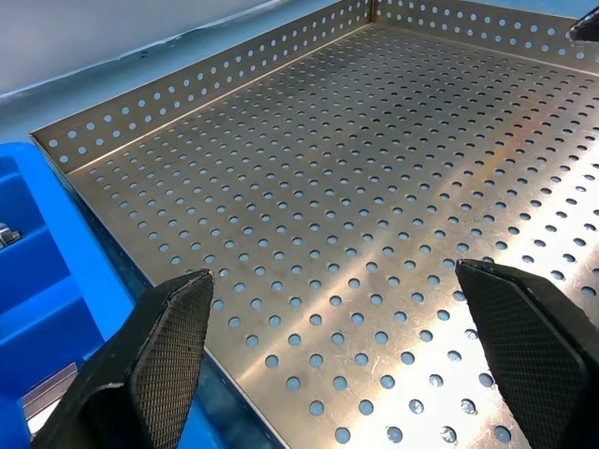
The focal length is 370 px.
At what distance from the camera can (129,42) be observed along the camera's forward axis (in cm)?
43.0

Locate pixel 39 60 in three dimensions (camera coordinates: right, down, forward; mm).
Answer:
(-272, -174, 380)

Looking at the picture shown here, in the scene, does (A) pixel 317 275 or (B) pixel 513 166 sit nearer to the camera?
(A) pixel 317 275

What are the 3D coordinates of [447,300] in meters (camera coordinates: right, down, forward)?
(0.079, 0.040, 0.198)

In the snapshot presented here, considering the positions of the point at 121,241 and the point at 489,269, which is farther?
the point at 121,241

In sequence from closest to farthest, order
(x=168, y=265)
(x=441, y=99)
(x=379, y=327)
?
(x=379, y=327) → (x=168, y=265) → (x=441, y=99)

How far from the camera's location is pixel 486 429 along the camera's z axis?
0.501ft

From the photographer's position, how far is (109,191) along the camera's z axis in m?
0.288

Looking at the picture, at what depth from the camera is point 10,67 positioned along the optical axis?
369mm

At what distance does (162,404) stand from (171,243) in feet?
0.616

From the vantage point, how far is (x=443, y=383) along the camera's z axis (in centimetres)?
16.8

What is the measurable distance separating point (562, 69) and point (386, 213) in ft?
0.879

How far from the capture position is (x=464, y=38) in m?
0.409

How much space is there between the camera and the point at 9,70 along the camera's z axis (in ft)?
1.213

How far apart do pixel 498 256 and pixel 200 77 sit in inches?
11.79

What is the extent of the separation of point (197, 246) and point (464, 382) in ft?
0.564

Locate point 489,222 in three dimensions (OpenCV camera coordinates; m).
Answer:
(0.121, -0.003, 0.236)

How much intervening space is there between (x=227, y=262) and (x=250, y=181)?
0.077m

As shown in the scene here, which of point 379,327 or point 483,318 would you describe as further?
point 379,327

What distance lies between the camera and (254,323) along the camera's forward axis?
0.649 ft

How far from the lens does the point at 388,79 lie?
371 mm

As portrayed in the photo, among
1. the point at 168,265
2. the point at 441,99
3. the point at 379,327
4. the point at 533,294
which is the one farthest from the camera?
the point at 441,99

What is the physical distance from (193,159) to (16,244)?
148 millimetres
